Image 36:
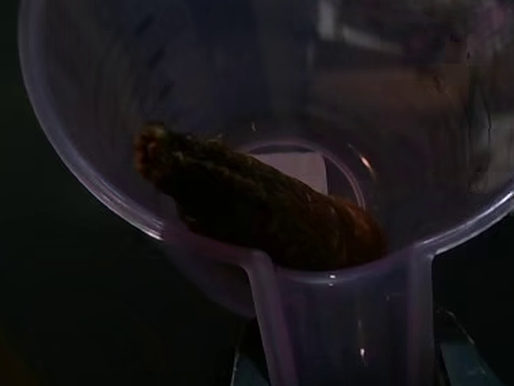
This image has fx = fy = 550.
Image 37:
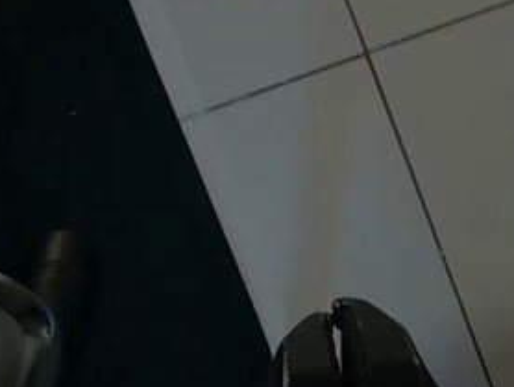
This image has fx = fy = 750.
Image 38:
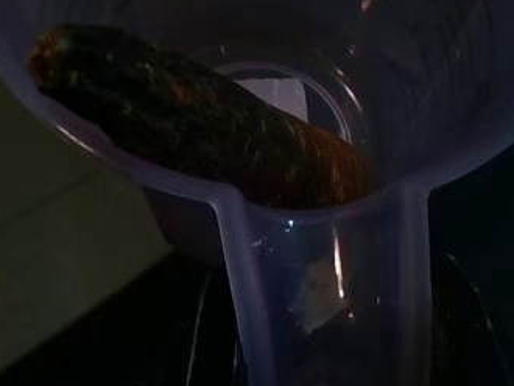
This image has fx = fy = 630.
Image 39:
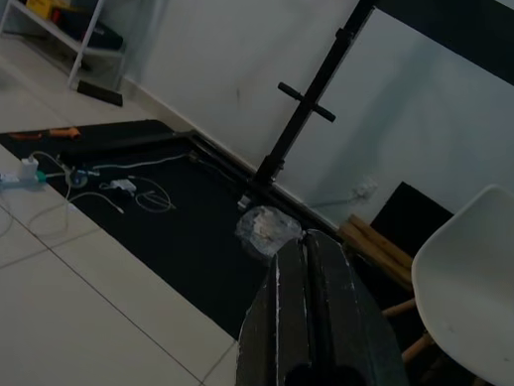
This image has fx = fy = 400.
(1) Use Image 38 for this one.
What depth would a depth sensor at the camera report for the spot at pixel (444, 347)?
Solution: 7.0 cm
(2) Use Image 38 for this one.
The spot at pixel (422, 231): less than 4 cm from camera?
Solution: no
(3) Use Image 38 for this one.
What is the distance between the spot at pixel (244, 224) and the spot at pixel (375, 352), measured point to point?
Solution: 2.2 cm
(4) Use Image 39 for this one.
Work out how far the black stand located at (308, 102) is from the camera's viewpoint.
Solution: 155.2 cm
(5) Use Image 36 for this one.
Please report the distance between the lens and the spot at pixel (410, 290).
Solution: 7.3 cm
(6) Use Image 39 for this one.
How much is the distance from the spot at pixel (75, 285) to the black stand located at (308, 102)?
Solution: 102.0 cm
